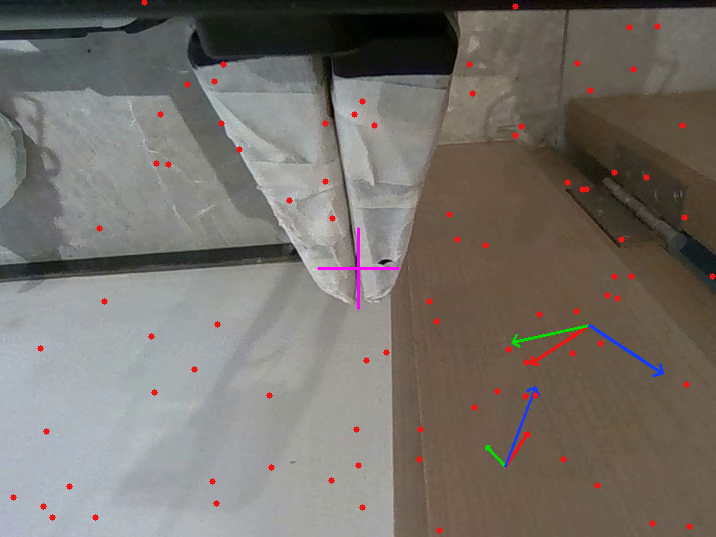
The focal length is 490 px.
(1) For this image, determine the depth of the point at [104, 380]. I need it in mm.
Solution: 596
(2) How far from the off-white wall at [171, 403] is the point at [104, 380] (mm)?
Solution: 107
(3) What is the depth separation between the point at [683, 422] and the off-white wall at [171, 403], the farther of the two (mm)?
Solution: 300
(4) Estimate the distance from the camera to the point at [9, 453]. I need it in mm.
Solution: 512
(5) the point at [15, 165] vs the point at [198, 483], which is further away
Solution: point at [15, 165]
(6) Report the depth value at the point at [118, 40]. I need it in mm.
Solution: 698
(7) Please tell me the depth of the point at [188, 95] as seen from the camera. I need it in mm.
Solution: 725
